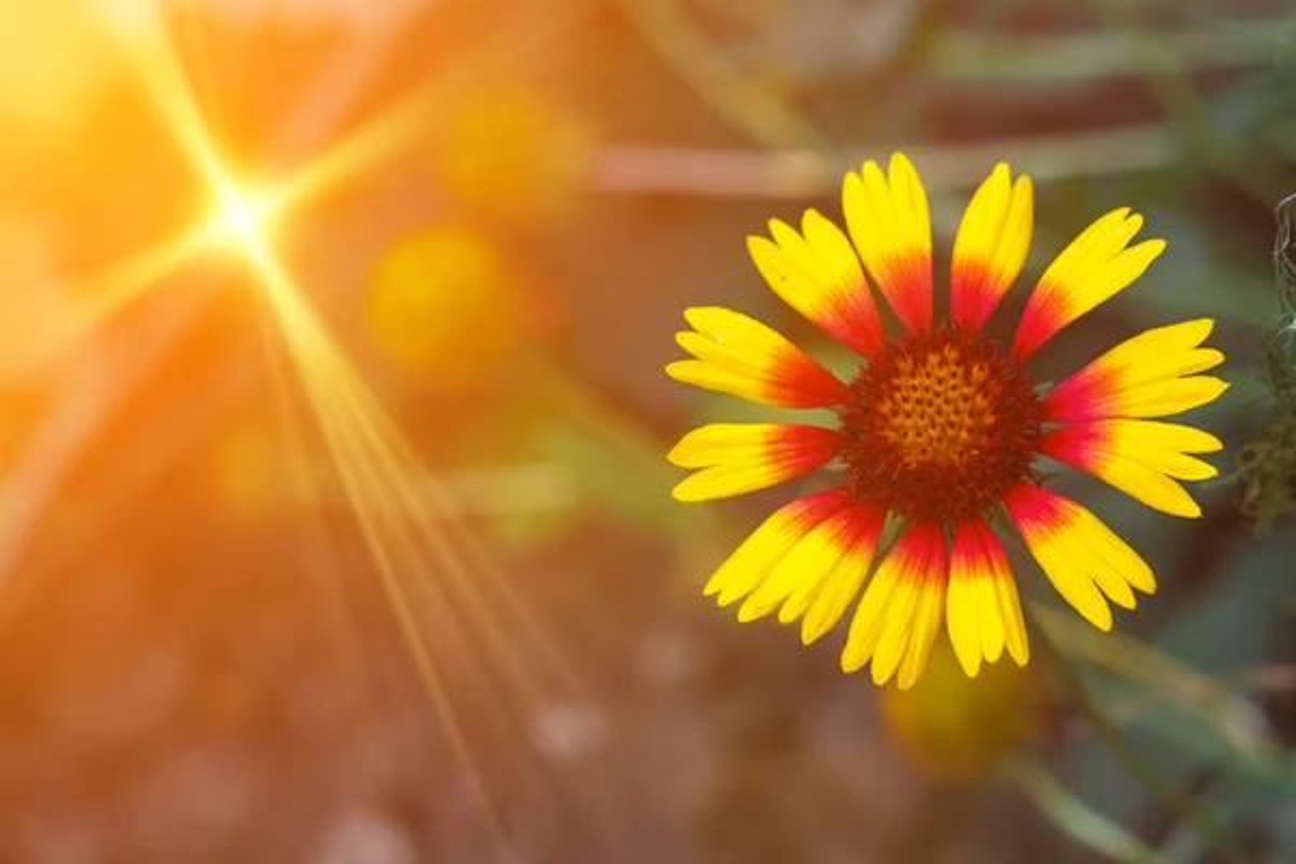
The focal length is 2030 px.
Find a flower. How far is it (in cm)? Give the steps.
Position in the image: (938, 426)
Opposite edges: (683, 500), (1210, 322)
Size in the image = √((1210 - 683)² + (500 - 322)²) = 556 px
True size ≈ 6.0 cm
Depth = focal length × true size / size in the image = 2030 × 6.0 / 556 = 21.9 cm
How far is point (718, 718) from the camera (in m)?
0.33
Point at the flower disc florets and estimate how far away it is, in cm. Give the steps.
Position in the image: (940, 426)
Opposite edges: (847, 469), (1031, 383)
Size in the image = √((1031 - 847)² + (469 - 383)²) = 203 px
True size ≈ 2.2 cm
Depth = focal length × true size / size in the image = 2030 × 2.2 / 203 = 22.0 cm
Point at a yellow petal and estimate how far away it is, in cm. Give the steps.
Position in the image: (752, 361)
Opposite edges: (677, 335), (843, 398)
Size in the image = √((843 - 677)² + (398 - 335)²) = 178 px
True size ≈ 2.0 cm
Depth = focal length × true size / size in the image = 2030 × 2.0 / 178 = 22.8 cm
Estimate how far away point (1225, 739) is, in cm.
28.2
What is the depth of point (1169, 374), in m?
0.21
